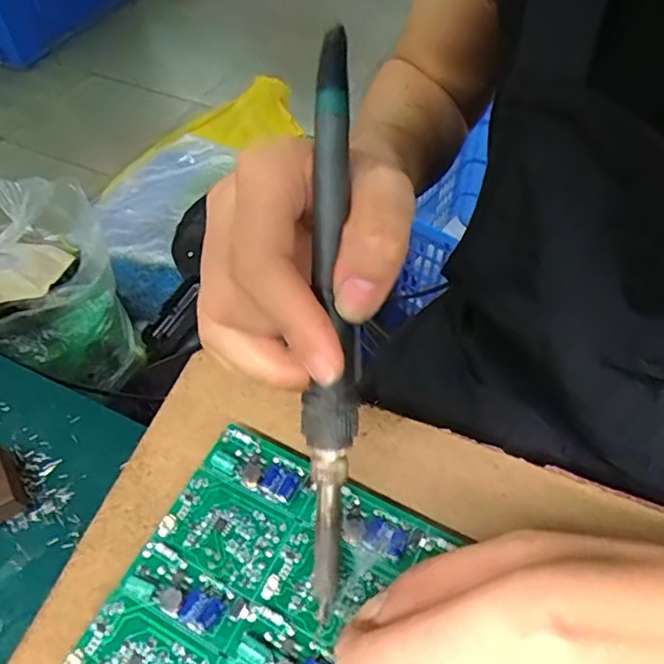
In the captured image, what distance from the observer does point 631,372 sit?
303mm

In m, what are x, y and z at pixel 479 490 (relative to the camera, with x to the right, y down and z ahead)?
(0.061, 0.066, 0.232)

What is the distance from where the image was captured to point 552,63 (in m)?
0.219

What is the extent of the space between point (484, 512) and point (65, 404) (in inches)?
7.93

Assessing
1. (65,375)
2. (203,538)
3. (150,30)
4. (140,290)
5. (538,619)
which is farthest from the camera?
(150,30)

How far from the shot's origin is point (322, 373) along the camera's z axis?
177 mm

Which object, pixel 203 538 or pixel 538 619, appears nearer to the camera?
pixel 538 619

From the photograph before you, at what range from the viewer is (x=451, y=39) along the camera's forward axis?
31.7 centimetres

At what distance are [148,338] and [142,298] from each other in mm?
55

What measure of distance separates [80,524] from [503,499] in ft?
0.589

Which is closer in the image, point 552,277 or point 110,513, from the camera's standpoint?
point 110,513

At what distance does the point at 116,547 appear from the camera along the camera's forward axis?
22.0 cm

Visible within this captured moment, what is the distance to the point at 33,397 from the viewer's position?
0.278m

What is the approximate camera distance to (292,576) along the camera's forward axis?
0.659 ft

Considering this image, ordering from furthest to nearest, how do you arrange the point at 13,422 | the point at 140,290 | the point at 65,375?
1. the point at 140,290
2. the point at 65,375
3. the point at 13,422

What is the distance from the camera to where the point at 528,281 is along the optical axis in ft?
0.910

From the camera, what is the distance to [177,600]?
19.0cm

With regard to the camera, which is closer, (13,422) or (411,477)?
(411,477)

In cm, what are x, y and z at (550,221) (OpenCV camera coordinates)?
(10.0, -5.1, 25.8)

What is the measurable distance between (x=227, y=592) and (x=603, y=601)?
0.124m

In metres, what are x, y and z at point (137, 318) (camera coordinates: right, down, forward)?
(-0.260, -0.018, 0.752)

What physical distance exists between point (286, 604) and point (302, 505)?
3.5cm

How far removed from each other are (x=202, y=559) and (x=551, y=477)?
0.145 metres
